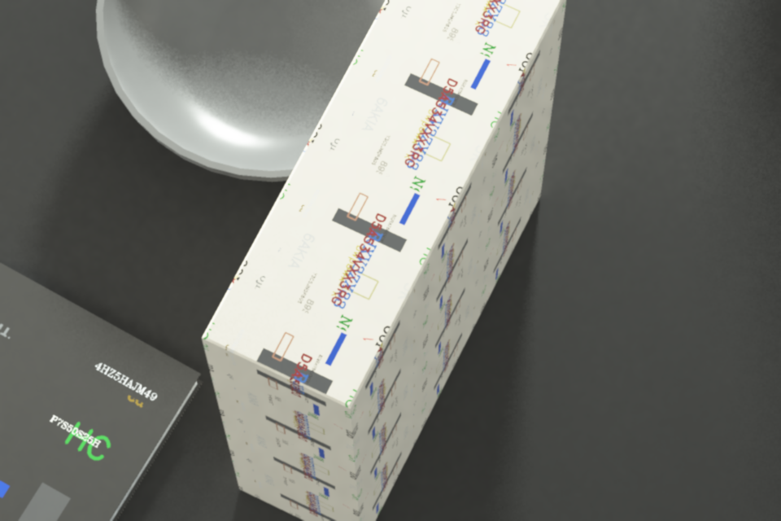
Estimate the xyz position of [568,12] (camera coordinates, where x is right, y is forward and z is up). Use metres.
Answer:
(0.080, 1.151, 0.111)

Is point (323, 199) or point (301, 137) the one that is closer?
point (323, 199)

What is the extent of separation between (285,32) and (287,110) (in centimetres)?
3.8

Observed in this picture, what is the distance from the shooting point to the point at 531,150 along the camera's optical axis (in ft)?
3.365

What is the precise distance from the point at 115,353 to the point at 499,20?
10.16 inches

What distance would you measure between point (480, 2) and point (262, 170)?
18.7 centimetres

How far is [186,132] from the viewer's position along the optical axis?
111.6 centimetres

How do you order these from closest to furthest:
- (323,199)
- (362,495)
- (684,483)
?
1. (323,199)
2. (362,495)
3. (684,483)

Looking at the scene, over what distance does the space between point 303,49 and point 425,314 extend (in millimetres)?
231

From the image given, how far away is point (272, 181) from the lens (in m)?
1.087

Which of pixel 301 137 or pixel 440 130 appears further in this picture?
pixel 301 137

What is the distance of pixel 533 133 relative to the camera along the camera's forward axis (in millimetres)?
1008

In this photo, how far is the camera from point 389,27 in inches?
36.27

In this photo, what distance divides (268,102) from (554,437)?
196mm

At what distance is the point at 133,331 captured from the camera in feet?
3.617

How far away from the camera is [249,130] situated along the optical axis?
112.8 centimetres

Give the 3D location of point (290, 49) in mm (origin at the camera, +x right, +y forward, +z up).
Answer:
(-44, 1142, 94)

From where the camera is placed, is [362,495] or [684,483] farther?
[684,483]

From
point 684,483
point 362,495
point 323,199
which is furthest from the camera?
point 684,483

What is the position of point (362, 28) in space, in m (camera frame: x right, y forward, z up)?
(-0.013, 1.145, 0.103)

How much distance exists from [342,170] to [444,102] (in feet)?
0.145

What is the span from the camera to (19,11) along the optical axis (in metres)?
1.153

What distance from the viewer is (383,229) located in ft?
2.938
